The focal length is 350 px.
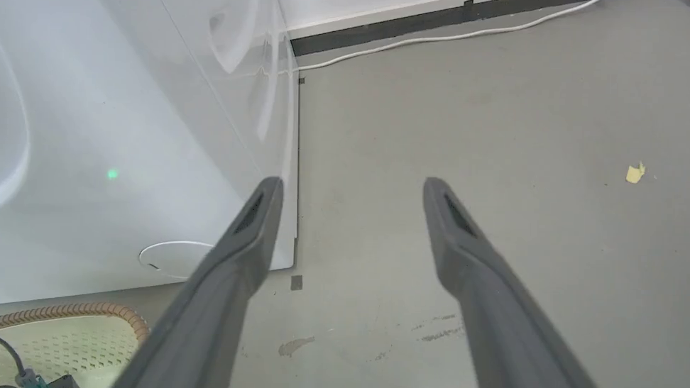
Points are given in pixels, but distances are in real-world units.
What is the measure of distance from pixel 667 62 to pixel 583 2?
238 mm

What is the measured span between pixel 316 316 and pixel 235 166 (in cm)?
25.0

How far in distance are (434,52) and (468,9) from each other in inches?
5.16

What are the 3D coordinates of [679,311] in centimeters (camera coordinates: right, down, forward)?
(41.0, 14.4, 40.7)

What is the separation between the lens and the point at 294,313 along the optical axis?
48.9cm

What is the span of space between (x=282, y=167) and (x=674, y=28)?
859 mm

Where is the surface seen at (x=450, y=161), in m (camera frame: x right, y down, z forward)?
(0.184, -0.059, 0.602)

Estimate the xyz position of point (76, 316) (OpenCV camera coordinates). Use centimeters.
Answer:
(-27.3, 12.4, 34.8)

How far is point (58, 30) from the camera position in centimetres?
21.0

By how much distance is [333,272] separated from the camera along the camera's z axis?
1.696 ft

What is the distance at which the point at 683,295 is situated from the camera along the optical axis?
0.417 m

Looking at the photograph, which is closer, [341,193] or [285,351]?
[285,351]

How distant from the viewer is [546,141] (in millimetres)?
591

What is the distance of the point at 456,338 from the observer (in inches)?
17.02

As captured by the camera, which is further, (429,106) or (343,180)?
(429,106)

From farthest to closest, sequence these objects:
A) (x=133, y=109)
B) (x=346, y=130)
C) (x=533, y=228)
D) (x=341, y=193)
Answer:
1. (x=346, y=130)
2. (x=341, y=193)
3. (x=533, y=228)
4. (x=133, y=109)

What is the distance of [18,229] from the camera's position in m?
0.369

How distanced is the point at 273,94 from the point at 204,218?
0.822 feet

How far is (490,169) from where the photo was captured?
0.580 metres

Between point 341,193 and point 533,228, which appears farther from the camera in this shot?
point 341,193

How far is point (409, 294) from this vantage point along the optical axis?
47.9 centimetres

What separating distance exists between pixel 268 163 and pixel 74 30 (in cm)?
24.9

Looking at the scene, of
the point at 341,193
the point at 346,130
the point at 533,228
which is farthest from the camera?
the point at 346,130
